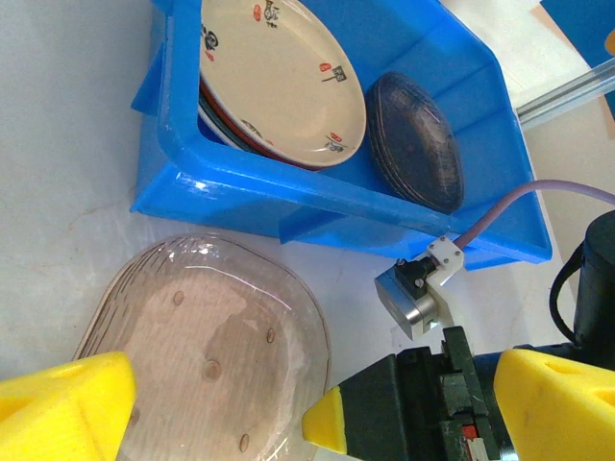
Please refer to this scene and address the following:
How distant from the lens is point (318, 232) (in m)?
0.259

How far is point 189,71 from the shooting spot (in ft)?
0.482

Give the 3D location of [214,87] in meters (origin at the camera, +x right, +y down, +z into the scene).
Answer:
(-0.055, -0.084, 0.223)

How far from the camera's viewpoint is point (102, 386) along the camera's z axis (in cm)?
8.2

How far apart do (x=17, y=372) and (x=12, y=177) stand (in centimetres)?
9.1

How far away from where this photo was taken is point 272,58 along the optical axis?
0.934ft

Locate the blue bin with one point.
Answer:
[240,192]

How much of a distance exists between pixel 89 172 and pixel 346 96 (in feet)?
0.668

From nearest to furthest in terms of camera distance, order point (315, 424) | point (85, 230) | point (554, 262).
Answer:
1. point (85, 230)
2. point (315, 424)
3. point (554, 262)

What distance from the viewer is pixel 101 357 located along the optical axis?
0.086m

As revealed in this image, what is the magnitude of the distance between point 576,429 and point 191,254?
0.200 m

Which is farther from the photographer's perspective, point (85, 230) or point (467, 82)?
point (467, 82)

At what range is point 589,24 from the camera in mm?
605

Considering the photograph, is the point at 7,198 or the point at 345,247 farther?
the point at 345,247

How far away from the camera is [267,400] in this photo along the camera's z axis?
23.1 cm

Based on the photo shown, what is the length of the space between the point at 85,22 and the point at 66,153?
0.090m

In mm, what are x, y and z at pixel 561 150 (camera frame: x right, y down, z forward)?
(515, -162, 760)

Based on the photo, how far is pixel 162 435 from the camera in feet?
0.622
